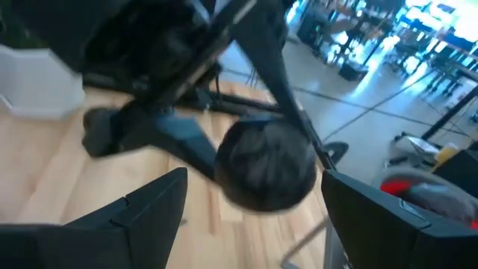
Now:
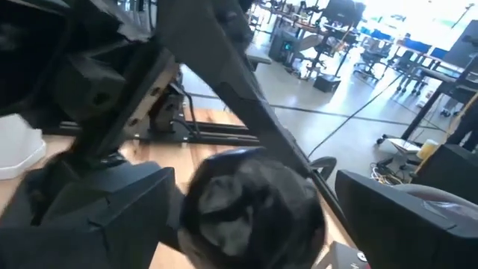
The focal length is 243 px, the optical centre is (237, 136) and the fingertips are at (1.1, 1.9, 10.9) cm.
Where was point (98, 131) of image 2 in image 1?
[159, 88]
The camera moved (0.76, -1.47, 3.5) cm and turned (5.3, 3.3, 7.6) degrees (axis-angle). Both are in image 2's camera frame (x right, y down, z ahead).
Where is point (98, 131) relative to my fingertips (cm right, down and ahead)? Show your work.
Same point in image 1: (159, 88)
Lens distortion: small
Without the rotation = (159, 88) rotated by (-5.3, -3.3, -7.6) degrees = (140, 122)
Parallax in x = 140 - 98 = 42 px
Pixels from centre = 140 - 237 = -97 px
Depth = (focal length * move right - pixels from centre * move ahead) / parallax = (243 * 0.76 - (-97) * 3.5) / 42 = (184.68 - (-339.5)) / 42 = 524.18 / 42 = 12.5 cm
Right of the camera = (x - centre x) * depth / focal length = (98 - 237) * 12.5 / 243 = -7.2 cm
Down from the camera = (y - centre y) * depth / focal length = (131 - 136) * 12.5 / 243 = -0.3 cm
From the fingertips = (right, down, depth) - fingertips = (-7.2, -0.3, 12.5) - (1.1, 1.9, 10.9) = (-8.3, -2.2, 1.6) cm
If I closed now, would that point be between the fingertips? no
